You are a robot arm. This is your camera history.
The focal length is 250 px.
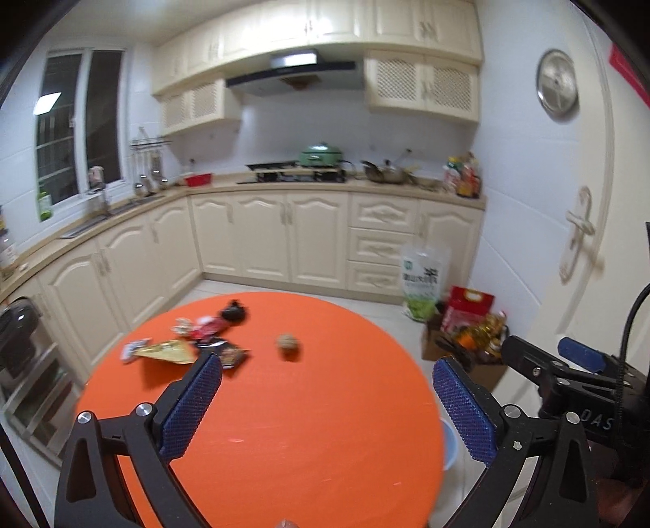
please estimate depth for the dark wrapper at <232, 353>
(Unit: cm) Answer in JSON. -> {"estimate_cm": 36}
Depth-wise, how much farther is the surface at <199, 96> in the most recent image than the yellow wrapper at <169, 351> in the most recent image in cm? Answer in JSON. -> {"estimate_cm": 124}
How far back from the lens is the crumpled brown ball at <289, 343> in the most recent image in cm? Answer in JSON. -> {"estimate_cm": 37}
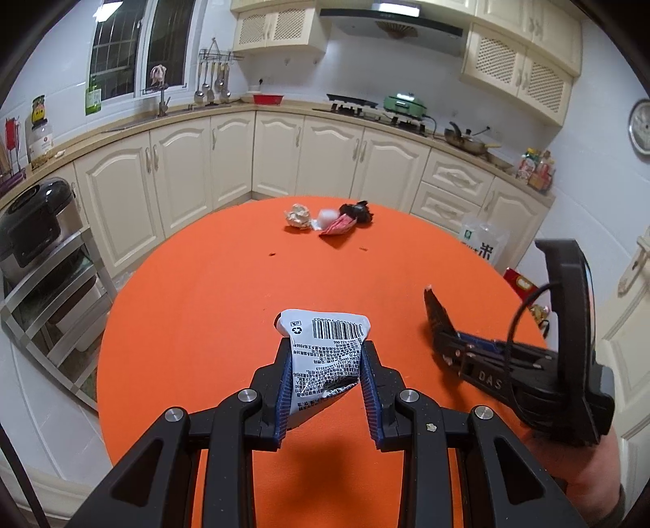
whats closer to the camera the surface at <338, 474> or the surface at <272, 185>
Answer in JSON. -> {"estimate": "surface at <338, 474>"}
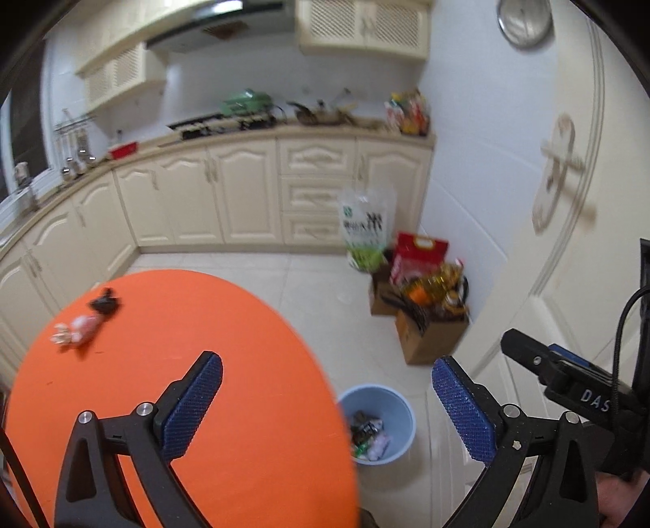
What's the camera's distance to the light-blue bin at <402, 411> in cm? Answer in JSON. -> {"estimate_cm": 72}
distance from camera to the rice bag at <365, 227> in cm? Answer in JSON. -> {"estimate_cm": 140}
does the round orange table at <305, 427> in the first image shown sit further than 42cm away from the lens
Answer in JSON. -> {"estimate": false}
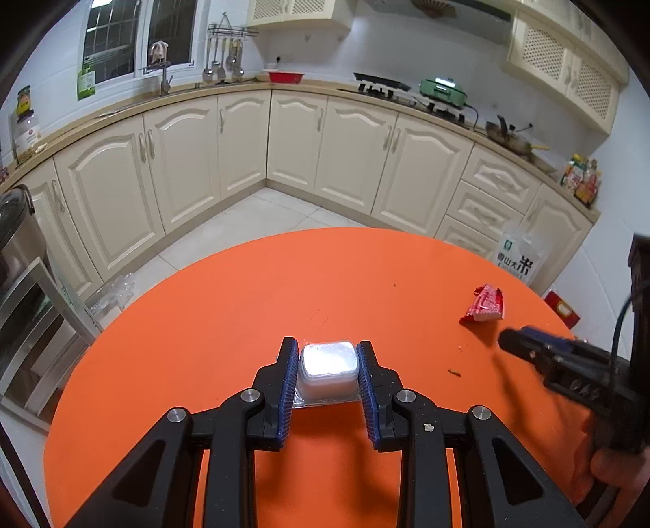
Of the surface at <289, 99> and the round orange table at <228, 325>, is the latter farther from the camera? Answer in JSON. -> {"estimate": false}
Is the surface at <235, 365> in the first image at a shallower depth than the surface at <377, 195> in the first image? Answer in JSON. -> {"estimate": true}
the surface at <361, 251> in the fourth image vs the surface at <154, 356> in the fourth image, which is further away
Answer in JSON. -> {"estimate": "surface at <361, 251> in the fourth image"}
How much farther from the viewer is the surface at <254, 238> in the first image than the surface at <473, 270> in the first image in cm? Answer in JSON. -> {"estimate_cm": 36}
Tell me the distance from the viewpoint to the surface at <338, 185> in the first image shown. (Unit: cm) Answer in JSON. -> {"estimate_cm": 153}
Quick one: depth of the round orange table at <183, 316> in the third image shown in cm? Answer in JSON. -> {"estimate_cm": 32}
